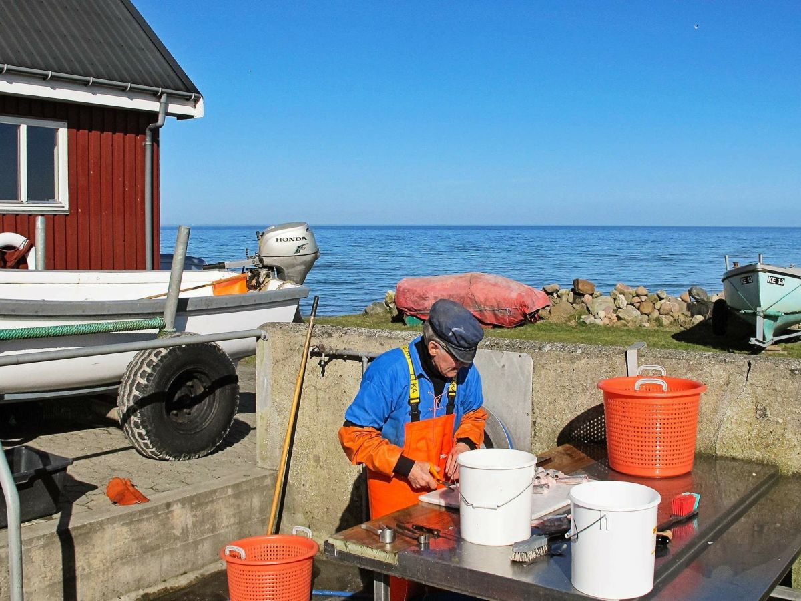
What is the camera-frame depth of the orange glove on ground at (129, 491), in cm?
612.5
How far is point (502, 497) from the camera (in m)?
3.20
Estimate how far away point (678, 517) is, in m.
3.48
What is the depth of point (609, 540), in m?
2.76
